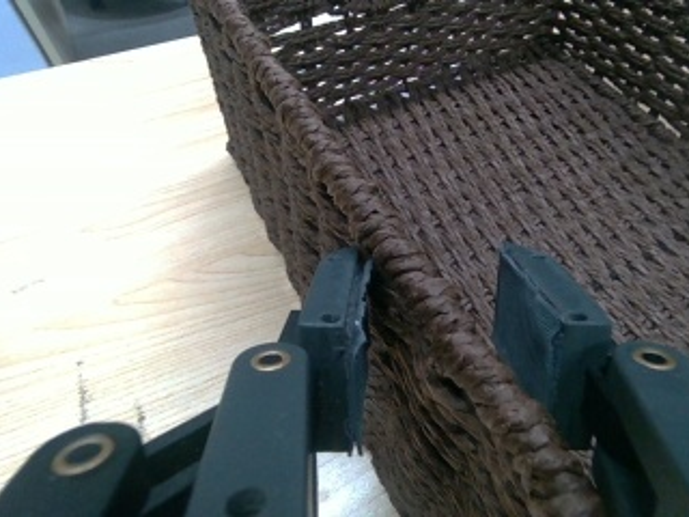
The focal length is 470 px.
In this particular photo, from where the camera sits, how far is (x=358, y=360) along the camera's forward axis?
0.080m

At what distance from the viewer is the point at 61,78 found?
36.0 centimetres

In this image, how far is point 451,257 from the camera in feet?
0.738

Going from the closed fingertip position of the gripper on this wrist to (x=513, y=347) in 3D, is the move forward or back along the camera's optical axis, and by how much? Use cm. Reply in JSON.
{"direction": "back", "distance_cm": 2.2}

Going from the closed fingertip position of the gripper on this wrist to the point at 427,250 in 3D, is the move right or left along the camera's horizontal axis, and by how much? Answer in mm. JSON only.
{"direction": "right", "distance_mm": 22}

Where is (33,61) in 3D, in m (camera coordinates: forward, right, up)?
(1.264, -0.795, 0.506)

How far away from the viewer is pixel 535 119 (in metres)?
0.288

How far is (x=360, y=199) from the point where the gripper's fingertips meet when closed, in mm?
28

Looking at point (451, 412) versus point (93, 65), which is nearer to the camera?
point (451, 412)

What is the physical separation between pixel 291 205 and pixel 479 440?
0.408ft

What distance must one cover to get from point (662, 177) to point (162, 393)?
282mm

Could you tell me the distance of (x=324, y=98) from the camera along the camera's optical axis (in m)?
0.281

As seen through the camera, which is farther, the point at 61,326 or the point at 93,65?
the point at 93,65

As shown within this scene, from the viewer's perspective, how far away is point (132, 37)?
5.143 ft

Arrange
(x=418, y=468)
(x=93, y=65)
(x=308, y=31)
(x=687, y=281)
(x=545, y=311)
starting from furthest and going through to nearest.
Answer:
(x=93, y=65) → (x=308, y=31) → (x=687, y=281) → (x=418, y=468) → (x=545, y=311)

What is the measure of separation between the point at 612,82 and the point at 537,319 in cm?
29.9

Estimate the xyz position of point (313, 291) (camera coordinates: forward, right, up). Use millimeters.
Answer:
(85, -5, -6)

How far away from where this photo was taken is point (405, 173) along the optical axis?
0.262m

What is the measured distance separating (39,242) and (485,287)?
0.232m

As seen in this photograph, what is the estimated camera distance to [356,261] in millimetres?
95

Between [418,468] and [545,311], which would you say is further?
[418,468]

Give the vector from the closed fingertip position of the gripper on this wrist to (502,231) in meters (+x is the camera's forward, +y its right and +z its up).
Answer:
(0.122, 0.062, 0.021)

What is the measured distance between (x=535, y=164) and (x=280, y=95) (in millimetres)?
175

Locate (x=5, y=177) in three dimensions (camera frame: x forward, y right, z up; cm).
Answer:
(29.3, -20.0, 4.8)

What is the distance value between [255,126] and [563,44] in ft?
0.845

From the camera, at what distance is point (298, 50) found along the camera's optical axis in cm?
25.9

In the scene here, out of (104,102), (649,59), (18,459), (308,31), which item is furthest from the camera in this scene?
(104,102)
